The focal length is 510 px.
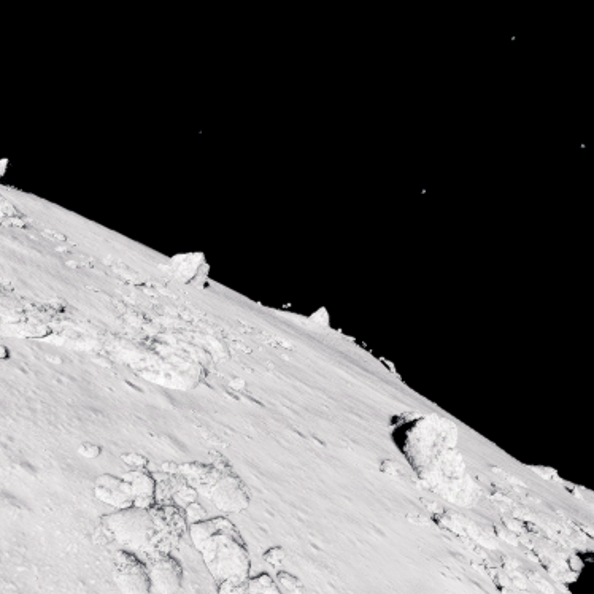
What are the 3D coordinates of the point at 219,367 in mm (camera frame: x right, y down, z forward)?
(-3490, 3132, 23484)

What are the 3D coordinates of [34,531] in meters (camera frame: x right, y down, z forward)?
(-5.15, 4.54, 10.42)

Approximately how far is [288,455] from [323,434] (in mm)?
3644

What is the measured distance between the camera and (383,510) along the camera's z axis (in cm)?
1861

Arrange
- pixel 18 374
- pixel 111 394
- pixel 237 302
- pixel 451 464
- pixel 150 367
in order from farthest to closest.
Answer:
pixel 237 302 > pixel 451 464 > pixel 150 367 > pixel 111 394 > pixel 18 374

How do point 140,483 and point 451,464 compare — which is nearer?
point 140,483

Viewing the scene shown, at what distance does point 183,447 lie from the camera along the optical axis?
623 inches

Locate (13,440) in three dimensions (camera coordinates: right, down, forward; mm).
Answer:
(-6668, 3336, 12313)

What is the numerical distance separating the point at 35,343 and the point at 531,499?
83.4 feet

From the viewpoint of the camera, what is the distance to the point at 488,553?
19718 mm

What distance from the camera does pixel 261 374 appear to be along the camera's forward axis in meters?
25.6

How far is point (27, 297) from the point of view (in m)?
19.9

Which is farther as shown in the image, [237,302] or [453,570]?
[237,302]

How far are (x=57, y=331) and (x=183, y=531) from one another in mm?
9188

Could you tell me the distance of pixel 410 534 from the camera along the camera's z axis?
18.1m

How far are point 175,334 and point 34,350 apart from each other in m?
7.32

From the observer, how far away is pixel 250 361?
26625mm

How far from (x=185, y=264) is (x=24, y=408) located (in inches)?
952

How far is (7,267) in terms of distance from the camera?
21.8 metres

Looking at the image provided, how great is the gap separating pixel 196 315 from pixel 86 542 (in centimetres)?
1856

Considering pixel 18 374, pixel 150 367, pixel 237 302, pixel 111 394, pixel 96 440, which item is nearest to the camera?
pixel 96 440

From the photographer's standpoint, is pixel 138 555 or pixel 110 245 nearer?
pixel 138 555

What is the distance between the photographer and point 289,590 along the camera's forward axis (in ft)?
41.4
